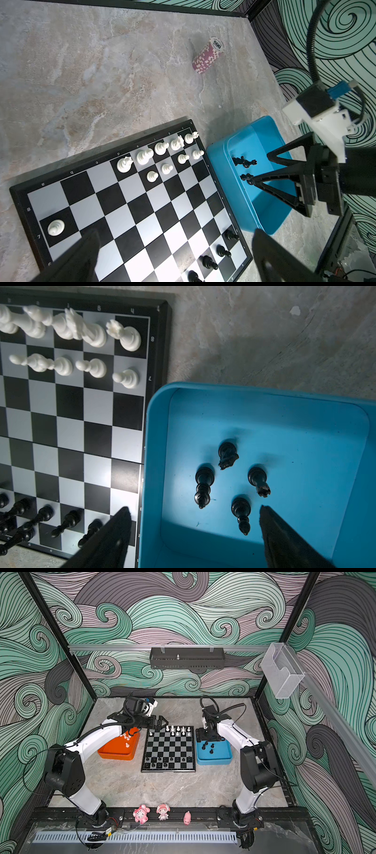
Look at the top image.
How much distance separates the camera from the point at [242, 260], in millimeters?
approximately 301 mm
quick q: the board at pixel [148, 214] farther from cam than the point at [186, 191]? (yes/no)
no
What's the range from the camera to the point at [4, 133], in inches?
approximately 7.3 in
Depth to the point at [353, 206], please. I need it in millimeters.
approximately 597 mm
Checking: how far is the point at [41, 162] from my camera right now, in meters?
approximately 0.197 m
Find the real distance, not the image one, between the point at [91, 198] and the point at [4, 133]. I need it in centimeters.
approximately 13.5 cm
